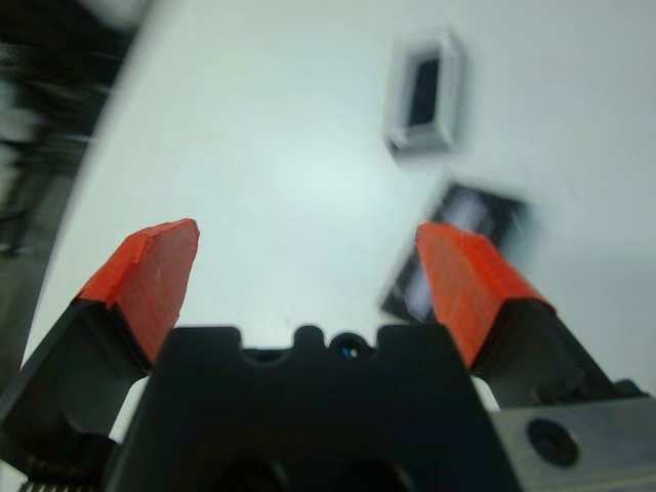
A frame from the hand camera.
Query: distance camera the spot at (256, 210)
Result: Around 14.0 inches.
Query: I'm trying to figure out if the spot at (182, 75) or the spot at (418, 99) is closer to the camera. Which?
Result: The spot at (418, 99) is the nearer one.
Query: Report the depth value at the spot at (214, 185).
Result: It's 16.1 inches away.
Query: Can you tell how much farther the camera is from the spot at (402, 203) than from the spot at (582, 249)?
Result: 2.8 inches, approximately.
Query: How distant is the spot at (582, 249) from the spot at (214, 185)?
Result: About 15.0 inches, straight-line.
Query: what's the real distance the spot at (402, 203) to the spot at (182, 75)
Result: Around 19.1 inches, point to point.
Query: Need depth of the spot at (458, 278) from the camera.
Result: It's about 3.6 inches away.
